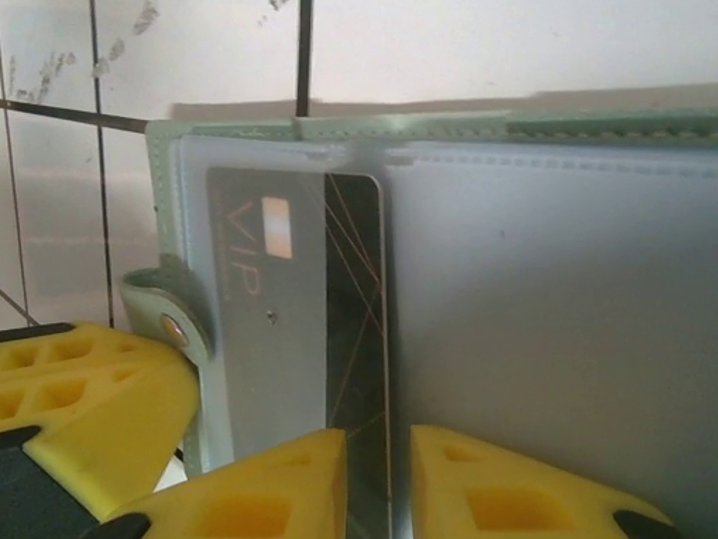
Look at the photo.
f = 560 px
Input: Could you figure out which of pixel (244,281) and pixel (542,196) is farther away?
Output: Pixel (244,281)
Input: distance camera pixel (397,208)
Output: Roughly 89 millimeters
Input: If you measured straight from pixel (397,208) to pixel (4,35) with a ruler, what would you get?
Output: Roughly 226 millimeters
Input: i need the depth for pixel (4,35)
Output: Roughly 229 millimeters
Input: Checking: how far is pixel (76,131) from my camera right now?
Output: Roughly 192 millimeters
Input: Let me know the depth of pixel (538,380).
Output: Roughly 77 millimeters
